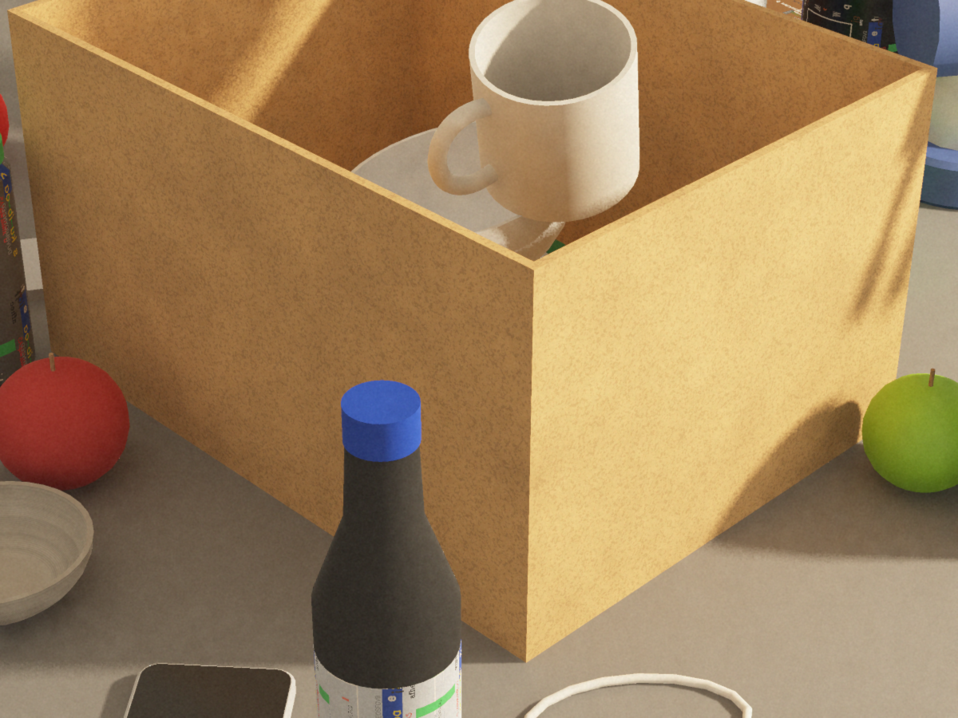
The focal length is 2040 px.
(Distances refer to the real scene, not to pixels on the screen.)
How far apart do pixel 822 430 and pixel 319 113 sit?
0.400 meters

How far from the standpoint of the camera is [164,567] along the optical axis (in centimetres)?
105.4

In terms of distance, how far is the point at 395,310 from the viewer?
0.958 m

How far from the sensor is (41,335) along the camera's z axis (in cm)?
124.6

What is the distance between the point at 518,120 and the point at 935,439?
278 millimetres

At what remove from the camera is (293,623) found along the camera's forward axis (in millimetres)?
1016

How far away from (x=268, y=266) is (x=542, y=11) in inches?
7.88

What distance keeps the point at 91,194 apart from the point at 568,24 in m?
0.279

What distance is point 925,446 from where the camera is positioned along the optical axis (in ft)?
3.523

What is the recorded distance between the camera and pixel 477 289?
90.8cm

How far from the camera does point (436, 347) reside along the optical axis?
37.25 inches

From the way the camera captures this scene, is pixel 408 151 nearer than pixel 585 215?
No

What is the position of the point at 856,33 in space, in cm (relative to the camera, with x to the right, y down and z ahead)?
(26.6, -22.9, 143.6)

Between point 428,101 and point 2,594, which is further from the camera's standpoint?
point 428,101

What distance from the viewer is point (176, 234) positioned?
107.5 centimetres

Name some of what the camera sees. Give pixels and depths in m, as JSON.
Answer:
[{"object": "mug", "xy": [549, 138], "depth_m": 1.027}]

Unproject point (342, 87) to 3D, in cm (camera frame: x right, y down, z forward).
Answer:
(-8.8, -17.5, 131.4)

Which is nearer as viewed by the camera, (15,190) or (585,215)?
(585,215)
